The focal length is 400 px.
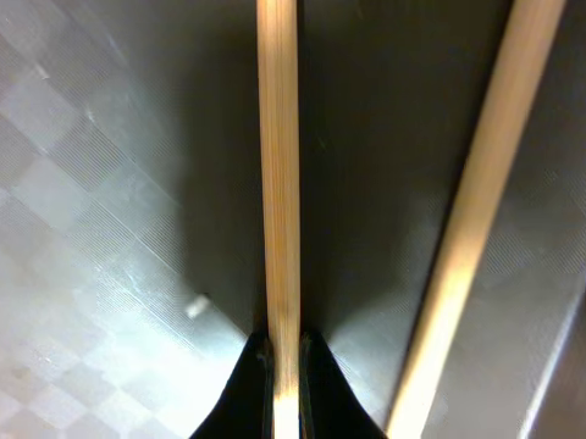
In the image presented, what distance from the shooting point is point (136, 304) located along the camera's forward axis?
0.303 feet

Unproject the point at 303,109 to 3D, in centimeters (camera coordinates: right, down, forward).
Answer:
(0.2, -2.1, 7.6)

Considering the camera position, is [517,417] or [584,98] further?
[517,417]

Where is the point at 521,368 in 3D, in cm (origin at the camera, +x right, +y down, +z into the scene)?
(5.7, 3.7, 9.8)

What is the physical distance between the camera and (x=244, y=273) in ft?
0.29

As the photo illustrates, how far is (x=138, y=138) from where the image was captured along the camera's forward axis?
7.8 cm

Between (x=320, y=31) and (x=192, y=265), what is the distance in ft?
0.18

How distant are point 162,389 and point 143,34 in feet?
0.28

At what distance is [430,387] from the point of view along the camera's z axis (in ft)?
0.32

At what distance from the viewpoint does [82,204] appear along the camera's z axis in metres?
0.08

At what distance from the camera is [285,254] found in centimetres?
8.5

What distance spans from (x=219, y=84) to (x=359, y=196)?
0.04 meters

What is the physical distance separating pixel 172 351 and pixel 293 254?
0.04m

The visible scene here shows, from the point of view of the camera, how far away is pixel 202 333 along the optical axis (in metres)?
0.10

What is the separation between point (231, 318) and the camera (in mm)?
93

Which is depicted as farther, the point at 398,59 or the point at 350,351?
the point at 350,351

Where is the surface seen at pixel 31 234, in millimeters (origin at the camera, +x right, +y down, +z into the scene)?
(-58, 3, 86)

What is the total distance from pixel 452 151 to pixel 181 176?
0.180 feet

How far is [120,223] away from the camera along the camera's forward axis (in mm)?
85

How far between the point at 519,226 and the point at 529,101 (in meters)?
0.03
